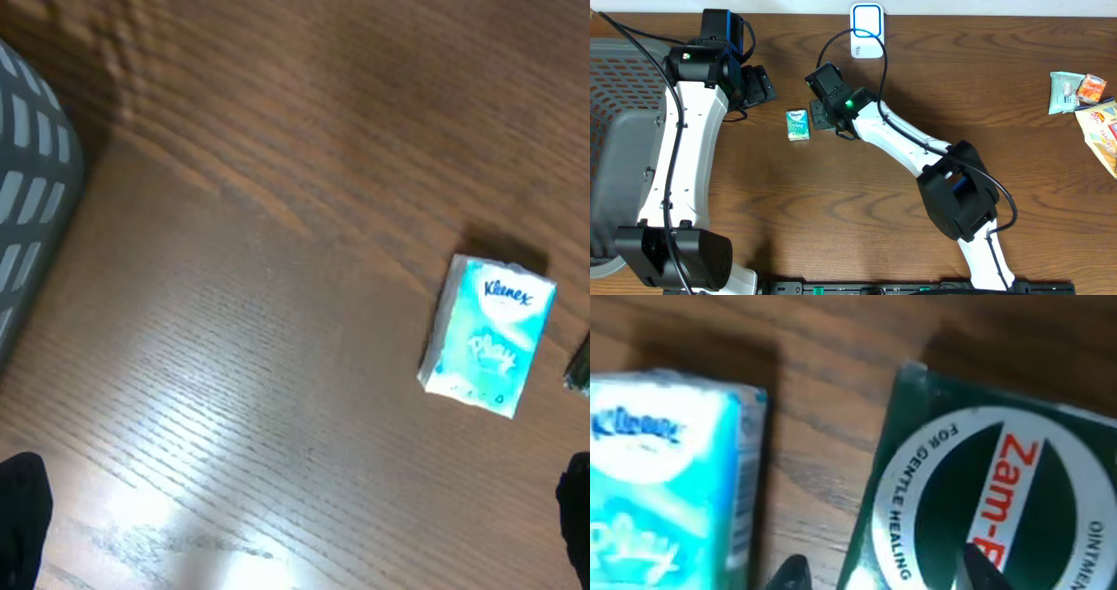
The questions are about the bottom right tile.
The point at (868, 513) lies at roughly 0.128 metres from the camera.
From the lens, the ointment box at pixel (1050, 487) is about 0.118 metres away.
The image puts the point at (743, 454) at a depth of 0.143 metres.
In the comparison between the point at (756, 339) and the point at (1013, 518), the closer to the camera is the point at (1013, 518).
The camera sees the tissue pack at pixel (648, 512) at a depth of 0.138 metres.
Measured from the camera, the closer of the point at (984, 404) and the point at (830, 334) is the point at (984, 404).
